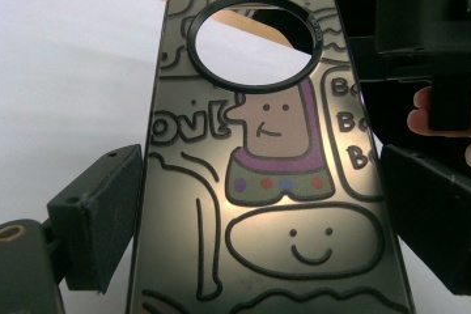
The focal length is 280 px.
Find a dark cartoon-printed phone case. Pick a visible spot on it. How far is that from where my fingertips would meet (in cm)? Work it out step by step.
Where the fingertips would meet: pixel (256, 173), depth ≈ 11.2 cm
Dark cartoon-printed phone case: pixel (266, 237), depth ≈ 7.9 cm
Forward = object depth - fingertip depth = 7.9 - 11.2 = -3.3 cm
Right of the fingertips ≈ 0.0 cm
Down from the fingertips ≈ 1.6 cm
Distance = sqrt(forward^2 + right^2 + down^2) = sqrt((-3.3)^2 + 0.0^2 + 1.6^2) = 3.7 cm
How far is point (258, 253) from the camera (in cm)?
7.8
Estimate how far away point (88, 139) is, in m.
0.165
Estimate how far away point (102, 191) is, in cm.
6.9
